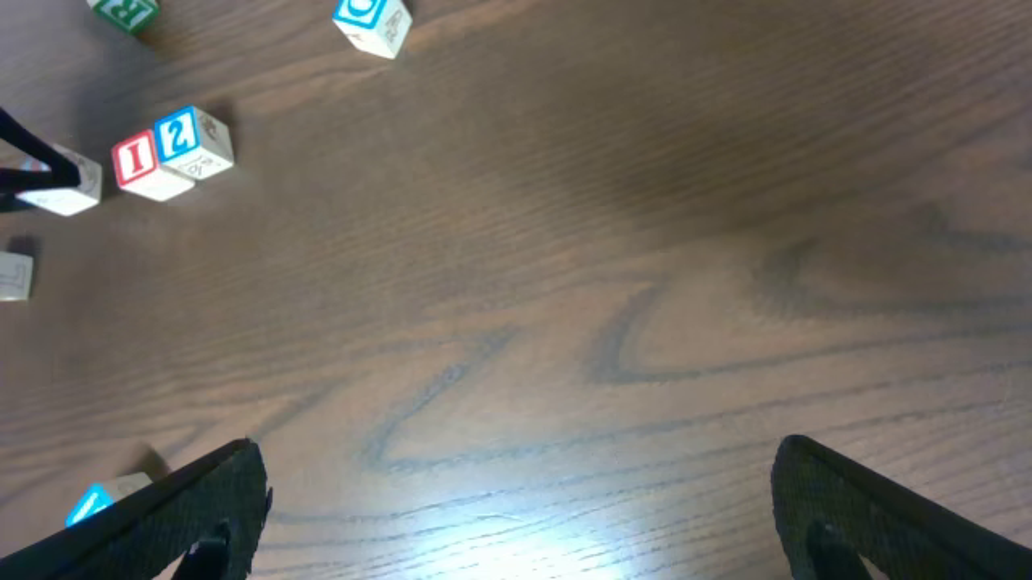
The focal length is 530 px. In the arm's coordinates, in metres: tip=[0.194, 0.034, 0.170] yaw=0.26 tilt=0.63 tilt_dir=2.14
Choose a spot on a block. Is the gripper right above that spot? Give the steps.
Block: pixel (191, 134)
Spot straight below the gripper: (588, 413)
Offset right in the picture: about -0.229 m
Offset up in the picture: about 0.158 m
Picture right, in the arm's axes = (cos(yaw), sin(yaw)) = (cos(0.26), sin(0.26)) = (0.966, 0.257)
Picture up, in the arm's axes = (-sin(yaw), cos(yaw)) = (-0.257, 0.966)
Move = offset right * picture right + offset up * picture up = -0.229 * (0.966, 0.257) + 0.158 * (-0.257, 0.966) = (-0.262, 0.094) m
New position = tip + move = (0.194, 0.034) + (-0.262, 0.094) = (-0.068, 0.128) m
Length of the move = sqrt((-0.262)^2 + 0.094^2) = 0.278 m
Lined up (within 0.02 m)? 0.278 >= 0.02, so no
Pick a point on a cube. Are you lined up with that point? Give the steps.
Cube: pixel (149, 179)
Spot straight below the gripper: (588, 413)
Offset right in the picture: about -0.263 m
Offset up in the picture: about 0.135 m
Picture right, in the arm's axes = (cos(yaw), sin(yaw)) = (cos(0.26), sin(0.26)) = (0.966, 0.257)
Picture up, in the arm's axes = (-sin(yaw), cos(yaw)) = (-0.257, 0.966)
Move = offset right * picture right + offset up * picture up = -0.263 * (0.966, 0.257) + 0.135 * (-0.257, 0.966) = (-0.289, 0.063) m
New position = tip + move = (0.194, 0.034) + (-0.289, 0.063) = (-0.095, 0.097) m
Length of the move = sqrt((-0.289)^2 + 0.063^2) = 0.296 m
Lined up (within 0.02 m)? 0.296 >= 0.02, so no
